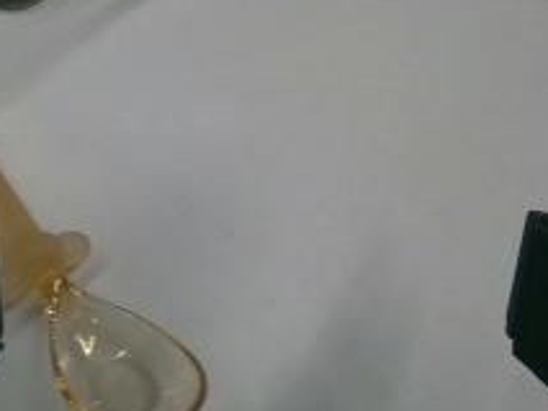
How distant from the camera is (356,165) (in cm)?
18.4

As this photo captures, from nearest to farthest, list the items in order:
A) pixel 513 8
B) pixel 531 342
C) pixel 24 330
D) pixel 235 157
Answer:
pixel 531 342 < pixel 24 330 < pixel 235 157 < pixel 513 8

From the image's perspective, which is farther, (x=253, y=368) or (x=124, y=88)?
(x=124, y=88)

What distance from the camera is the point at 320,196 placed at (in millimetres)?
173

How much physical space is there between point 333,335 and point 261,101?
8.6cm

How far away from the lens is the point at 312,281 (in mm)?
155

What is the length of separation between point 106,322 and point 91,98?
0.081 metres

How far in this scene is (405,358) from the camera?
0.147 meters

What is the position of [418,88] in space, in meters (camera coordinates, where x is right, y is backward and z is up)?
(0.052, -0.213, 0.043)

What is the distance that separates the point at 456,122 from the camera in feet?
0.674

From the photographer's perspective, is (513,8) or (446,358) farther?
(513,8)

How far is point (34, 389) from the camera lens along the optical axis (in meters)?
0.122

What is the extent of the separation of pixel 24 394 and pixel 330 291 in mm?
81

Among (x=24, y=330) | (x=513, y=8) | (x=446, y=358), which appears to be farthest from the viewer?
(x=513, y=8)

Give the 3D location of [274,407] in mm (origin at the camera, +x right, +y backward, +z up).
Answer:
(0, -132, -47)

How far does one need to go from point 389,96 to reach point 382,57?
0.072ft

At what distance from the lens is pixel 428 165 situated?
190 millimetres

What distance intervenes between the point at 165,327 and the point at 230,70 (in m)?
0.101

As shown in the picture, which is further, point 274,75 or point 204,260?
point 274,75

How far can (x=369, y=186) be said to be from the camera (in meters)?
0.179

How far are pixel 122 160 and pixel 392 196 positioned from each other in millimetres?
84

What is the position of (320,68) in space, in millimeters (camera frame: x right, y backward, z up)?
(16, -210, 51)

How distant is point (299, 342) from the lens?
5.63 inches
